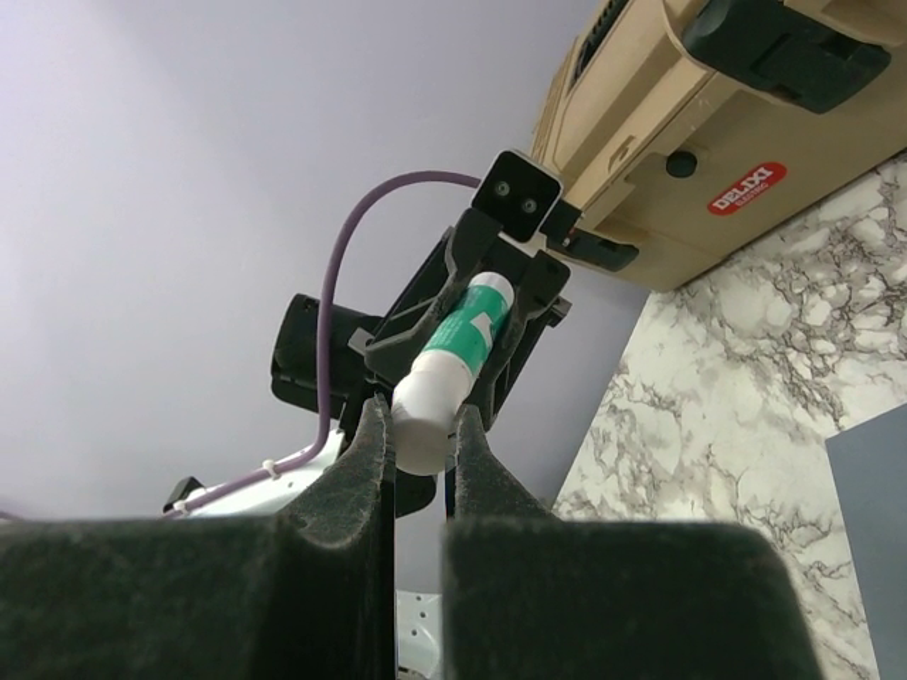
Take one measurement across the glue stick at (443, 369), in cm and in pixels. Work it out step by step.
Real size ≈ 1.8 cm
Endpoints: (416, 358), (474, 382)
Apparent size = √((474 - 416)² + (382 - 358)²) = 63 px
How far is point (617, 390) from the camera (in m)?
0.716
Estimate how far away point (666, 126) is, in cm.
39.0
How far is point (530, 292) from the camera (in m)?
0.263
